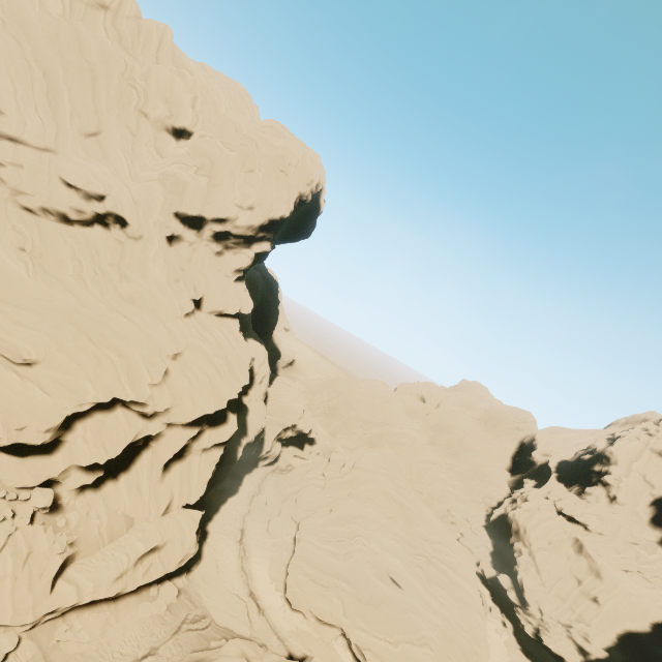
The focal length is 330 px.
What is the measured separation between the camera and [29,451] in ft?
68.1

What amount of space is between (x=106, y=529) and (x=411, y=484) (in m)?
58.8

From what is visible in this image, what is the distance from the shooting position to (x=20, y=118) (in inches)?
980

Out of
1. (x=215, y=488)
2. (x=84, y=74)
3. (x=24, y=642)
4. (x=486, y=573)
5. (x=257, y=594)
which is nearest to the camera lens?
(x=24, y=642)

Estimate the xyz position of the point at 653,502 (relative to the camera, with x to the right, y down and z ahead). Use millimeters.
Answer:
(45052, 23936, 46281)

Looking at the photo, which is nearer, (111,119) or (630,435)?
(111,119)

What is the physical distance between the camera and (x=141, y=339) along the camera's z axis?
26094 mm

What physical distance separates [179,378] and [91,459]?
7.85 m

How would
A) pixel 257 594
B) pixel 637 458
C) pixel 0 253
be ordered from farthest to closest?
pixel 637 458 > pixel 257 594 > pixel 0 253

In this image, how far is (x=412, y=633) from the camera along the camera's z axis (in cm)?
3269

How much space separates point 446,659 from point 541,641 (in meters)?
22.0

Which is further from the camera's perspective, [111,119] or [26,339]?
[111,119]

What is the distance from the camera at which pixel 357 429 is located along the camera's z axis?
7775 cm

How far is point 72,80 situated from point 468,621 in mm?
66247

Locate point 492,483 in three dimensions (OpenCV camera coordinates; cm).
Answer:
(3338, 3146, 6825)

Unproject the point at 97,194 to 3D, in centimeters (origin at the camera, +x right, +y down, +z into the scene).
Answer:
(-1916, -1117, 2719)

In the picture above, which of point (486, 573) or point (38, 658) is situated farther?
point (486, 573)

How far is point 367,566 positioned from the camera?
35438 millimetres

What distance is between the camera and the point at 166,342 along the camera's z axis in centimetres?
2739

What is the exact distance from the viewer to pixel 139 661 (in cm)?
2245

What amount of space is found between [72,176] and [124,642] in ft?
114

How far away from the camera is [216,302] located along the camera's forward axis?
33.3 m

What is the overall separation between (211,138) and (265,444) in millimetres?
39904
